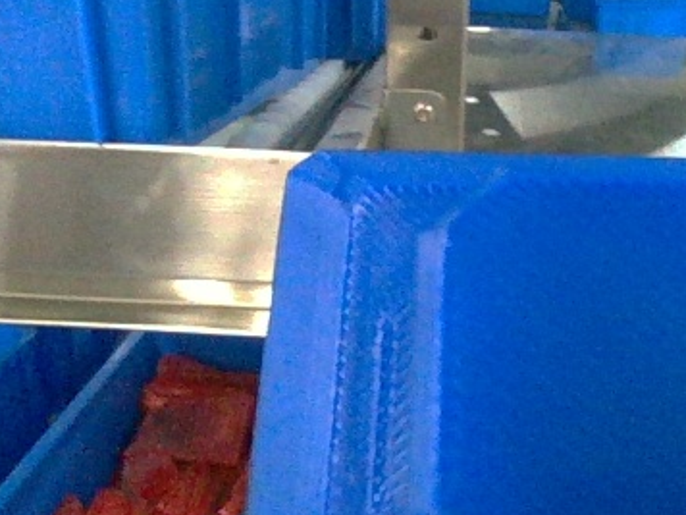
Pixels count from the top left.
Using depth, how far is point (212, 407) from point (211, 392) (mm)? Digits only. 30
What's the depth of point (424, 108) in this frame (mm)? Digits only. 496
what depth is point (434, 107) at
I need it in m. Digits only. 0.496
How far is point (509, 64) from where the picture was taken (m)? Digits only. 0.986
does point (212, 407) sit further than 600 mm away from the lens Yes.
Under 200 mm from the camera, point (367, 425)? Yes.
